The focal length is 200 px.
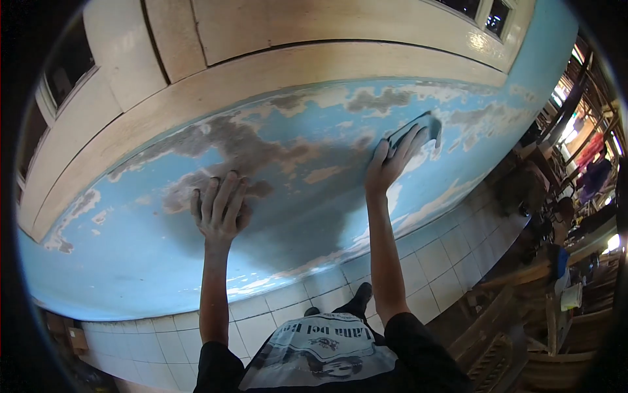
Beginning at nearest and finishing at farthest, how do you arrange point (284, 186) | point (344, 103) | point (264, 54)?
point (264, 54)
point (344, 103)
point (284, 186)

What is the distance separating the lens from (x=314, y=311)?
4.217 feet

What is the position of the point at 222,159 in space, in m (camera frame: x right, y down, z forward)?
(-0.122, -0.049, 0.216)

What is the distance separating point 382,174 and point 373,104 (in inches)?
5.70

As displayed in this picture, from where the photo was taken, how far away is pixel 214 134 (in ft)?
0.589

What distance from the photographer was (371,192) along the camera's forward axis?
37.4cm

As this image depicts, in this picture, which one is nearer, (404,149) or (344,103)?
(344,103)

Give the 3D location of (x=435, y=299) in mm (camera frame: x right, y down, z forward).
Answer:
(919, 824, 1347)

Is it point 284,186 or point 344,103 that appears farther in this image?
point 284,186

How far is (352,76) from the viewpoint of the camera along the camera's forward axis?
0.615 feet

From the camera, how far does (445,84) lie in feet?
0.759

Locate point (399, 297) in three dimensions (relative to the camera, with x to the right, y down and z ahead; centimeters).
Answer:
(14.9, 19.1, 34.9)

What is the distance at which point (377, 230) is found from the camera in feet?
1.247

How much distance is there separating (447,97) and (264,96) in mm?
291

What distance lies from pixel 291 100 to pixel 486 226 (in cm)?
229.7

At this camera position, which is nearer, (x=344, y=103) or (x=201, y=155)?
(x=201, y=155)

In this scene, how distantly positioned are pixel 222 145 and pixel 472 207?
2.339 metres

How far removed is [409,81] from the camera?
0.213 m

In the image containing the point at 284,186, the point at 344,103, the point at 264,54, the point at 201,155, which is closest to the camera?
the point at 264,54

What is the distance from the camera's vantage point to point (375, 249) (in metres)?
0.387

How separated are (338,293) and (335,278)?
118 mm

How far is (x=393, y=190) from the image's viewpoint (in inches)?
21.42

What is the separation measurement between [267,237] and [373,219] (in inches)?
9.82
